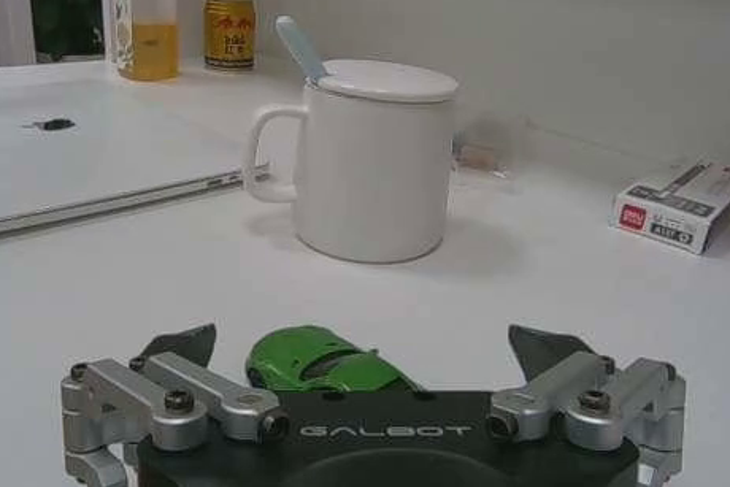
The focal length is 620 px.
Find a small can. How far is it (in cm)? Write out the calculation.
Location: (230, 16)
Edges: (205, 33), (254, 33)
Apparent size = 254 - 205 = 49 px
Actual size ≈ 6.1 cm
Depth = focal length × actual size / apparent size = 620 × 6.1 / 49 = 77.2 cm
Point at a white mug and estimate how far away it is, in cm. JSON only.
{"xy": [367, 189], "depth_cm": 32.6}
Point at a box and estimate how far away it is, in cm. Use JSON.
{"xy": [678, 207], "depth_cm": 39.1}
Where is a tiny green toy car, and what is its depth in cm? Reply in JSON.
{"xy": [303, 357], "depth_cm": 22.9}
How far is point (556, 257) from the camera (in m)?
0.365
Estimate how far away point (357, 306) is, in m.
0.299
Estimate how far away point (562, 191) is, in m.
0.472
